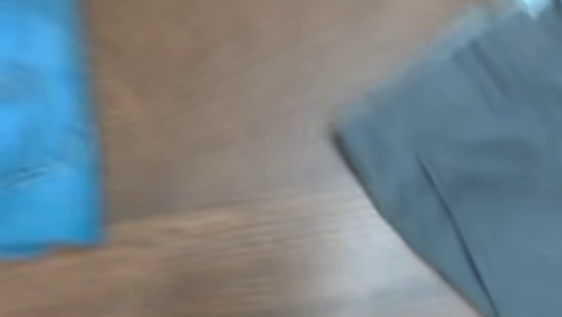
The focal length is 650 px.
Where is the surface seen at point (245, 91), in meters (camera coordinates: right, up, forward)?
(-0.021, 0.045, 0.448)

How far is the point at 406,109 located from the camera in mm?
440

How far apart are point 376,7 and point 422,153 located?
109mm

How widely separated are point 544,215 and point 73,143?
304mm

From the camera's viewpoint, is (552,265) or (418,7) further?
(418,7)

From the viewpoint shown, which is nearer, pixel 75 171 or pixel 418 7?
pixel 75 171

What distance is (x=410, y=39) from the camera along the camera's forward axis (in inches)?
17.65

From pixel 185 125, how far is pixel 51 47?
91 mm

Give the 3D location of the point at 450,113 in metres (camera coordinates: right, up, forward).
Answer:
(0.117, 0.031, 0.437)

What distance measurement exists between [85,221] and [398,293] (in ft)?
0.65

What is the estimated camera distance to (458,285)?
0.42 m

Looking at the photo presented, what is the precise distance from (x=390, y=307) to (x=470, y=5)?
0.22 meters

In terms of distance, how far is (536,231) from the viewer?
16.51 inches

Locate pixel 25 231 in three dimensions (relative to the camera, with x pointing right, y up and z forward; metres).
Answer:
(-0.145, -0.043, 0.411)

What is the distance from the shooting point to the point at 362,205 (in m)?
0.43

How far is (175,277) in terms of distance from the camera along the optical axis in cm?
42.8

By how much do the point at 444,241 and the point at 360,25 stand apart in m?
0.16

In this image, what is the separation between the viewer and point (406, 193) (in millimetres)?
429

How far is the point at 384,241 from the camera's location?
424mm

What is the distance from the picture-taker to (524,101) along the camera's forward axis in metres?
0.44
